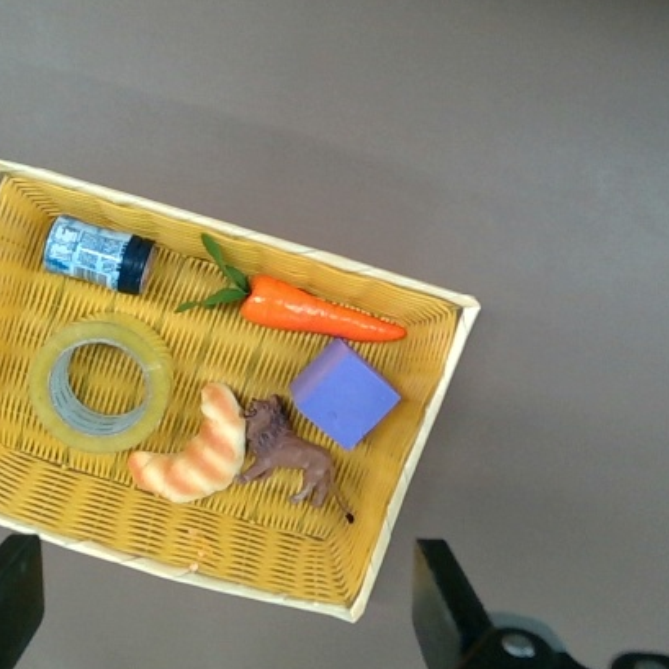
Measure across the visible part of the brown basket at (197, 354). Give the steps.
Actual size ≈ 28.9 cm
Edges: (134, 566), (236, 227)
Size in pixels = √((236 − 134)² + (566 − 227)²) = 354 px
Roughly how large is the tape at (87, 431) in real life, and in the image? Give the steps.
Actual size ≈ 11.2 cm
Edges: (30, 383), (170, 383)
Size in pixels = 170 − 30 = 140 px
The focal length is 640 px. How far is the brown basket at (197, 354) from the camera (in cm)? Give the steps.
Distance = focal length × actual size ÷ size in pixels = 640 × 28.9 ÷ 354 = 52.2 cm
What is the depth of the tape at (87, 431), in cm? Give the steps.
Distance = focal length × actual size ÷ size in pixels = 640 × 11.2 ÷ 140 = 51.2 cm
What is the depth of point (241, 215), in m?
0.54
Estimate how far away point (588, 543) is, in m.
0.60
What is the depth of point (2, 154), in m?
0.53
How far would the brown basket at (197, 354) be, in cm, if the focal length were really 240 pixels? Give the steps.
Distance = focal length × actual size ÷ size in pixels = 240 × 28.9 ÷ 354 = 19.6 cm
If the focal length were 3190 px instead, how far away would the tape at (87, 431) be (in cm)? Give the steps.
Distance = focal length × actual size ÷ size in pixels = 3190 × 11.2 ÷ 140 = 255.2 cm
